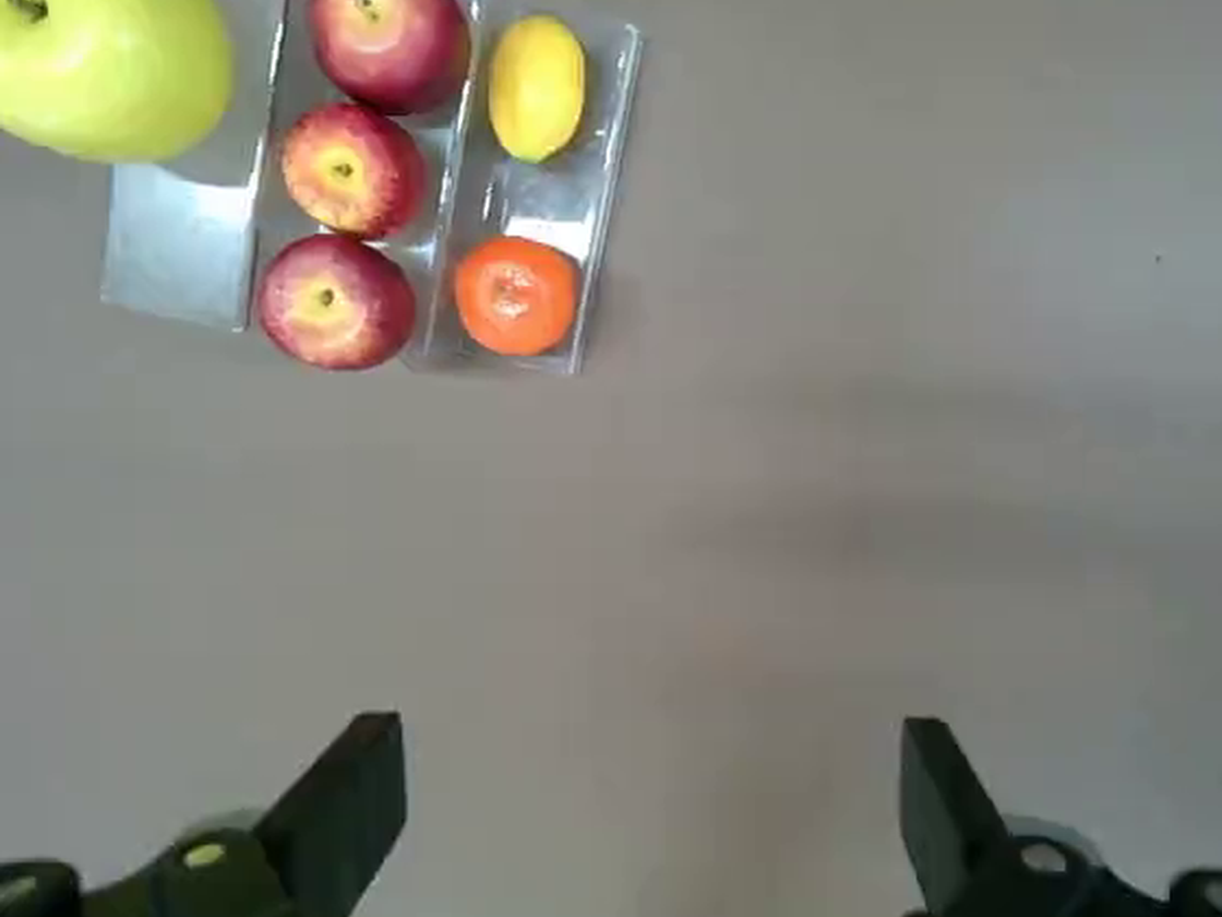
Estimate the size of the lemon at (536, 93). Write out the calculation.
True size ≈ 8.2 cm
Opposite edges: (536, 16), (536, 162)
Size in the image = 162 - 16 = 146 px
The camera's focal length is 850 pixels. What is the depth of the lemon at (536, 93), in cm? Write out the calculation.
Distance from the camera = focal length × true size / size in the image = 850 × 8.2 / 146 = 47.7 cm
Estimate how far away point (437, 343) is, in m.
0.542
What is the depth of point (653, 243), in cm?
59.1
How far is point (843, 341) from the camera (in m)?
0.605
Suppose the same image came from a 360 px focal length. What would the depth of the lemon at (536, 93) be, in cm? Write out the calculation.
Distance from the camera = focal length × true size / size in the image = 360 × 8.2 / 146 = 20.2 cm
